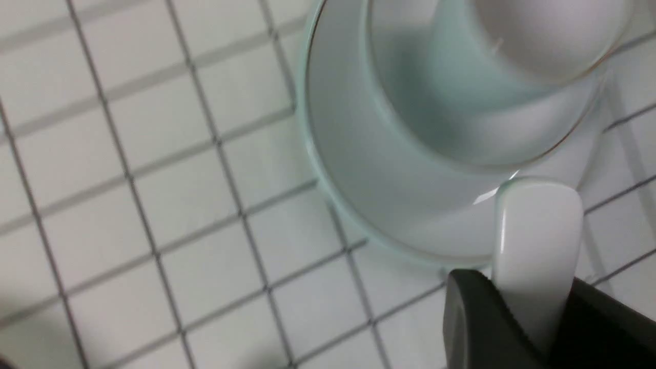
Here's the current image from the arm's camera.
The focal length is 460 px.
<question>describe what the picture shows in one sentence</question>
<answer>A dark gripper holds a white rounded-end object near a pale cup and stacked dishes on a white surface with a dark grid of lines.</answer>
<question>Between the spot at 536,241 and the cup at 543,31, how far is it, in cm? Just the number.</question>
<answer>13.9</answer>
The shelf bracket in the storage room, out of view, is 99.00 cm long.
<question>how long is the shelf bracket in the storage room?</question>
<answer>The shelf bracket is 99.00 cm long.</answer>
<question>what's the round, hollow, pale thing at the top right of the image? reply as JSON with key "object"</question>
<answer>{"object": "cup"}</answer>
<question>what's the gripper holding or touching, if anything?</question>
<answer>a white object with a rounded end</answer>
